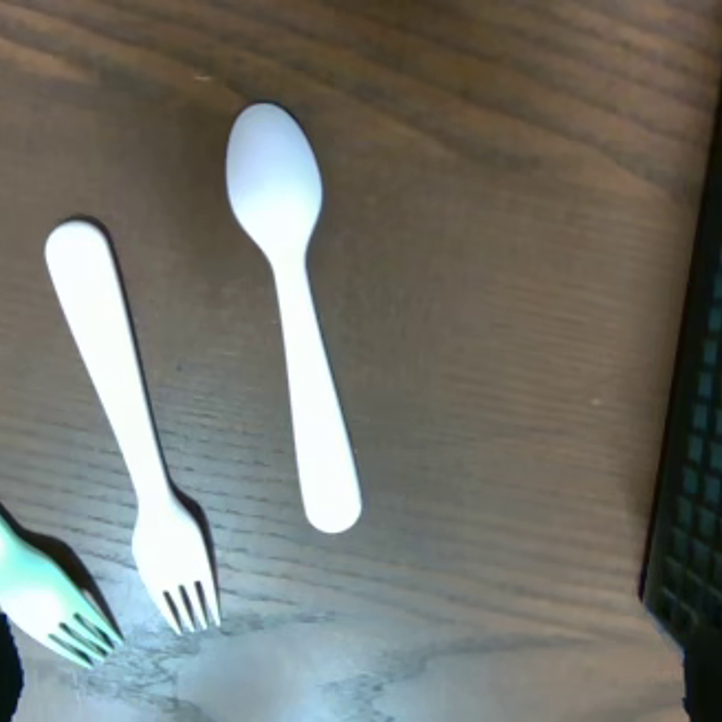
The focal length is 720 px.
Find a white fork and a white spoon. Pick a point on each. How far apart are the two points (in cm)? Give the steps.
White fork: pixel (170, 549), depth ≈ 27.1 cm
White spoon: pixel (274, 172), depth ≈ 25.7 cm
Gap in the image plane ≈ 14.4 cm
Depth gap = 27.1 − 25.7 = 1.4 cm
Distance = √(gap in the image plane² + depth gap²) = √(14.4² + 1.4²) = 14.5 cm
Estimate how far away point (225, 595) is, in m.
0.280
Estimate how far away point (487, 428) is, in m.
0.284
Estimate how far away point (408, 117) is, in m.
0.266
